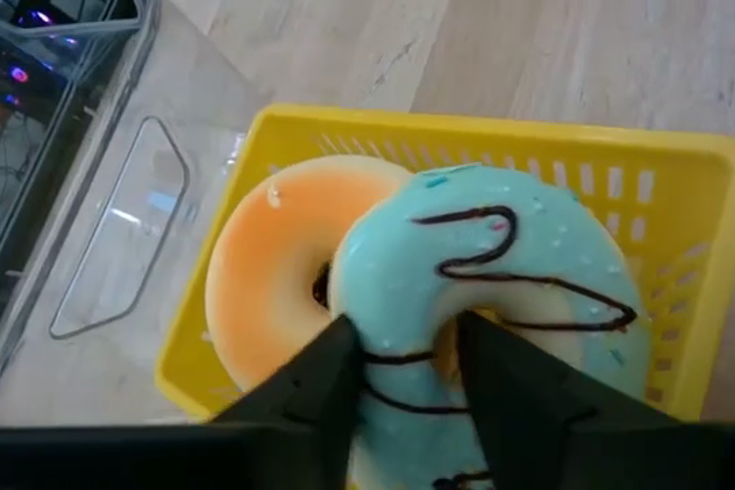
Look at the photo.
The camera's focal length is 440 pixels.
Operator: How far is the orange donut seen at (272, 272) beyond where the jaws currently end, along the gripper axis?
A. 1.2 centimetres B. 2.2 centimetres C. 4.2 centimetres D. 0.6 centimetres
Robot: B
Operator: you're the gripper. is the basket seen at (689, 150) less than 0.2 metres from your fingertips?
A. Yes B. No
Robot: A
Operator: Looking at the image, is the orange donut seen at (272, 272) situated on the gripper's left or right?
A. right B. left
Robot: B
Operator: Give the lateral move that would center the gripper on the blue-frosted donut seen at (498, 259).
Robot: 1.7 centimetres to the right.
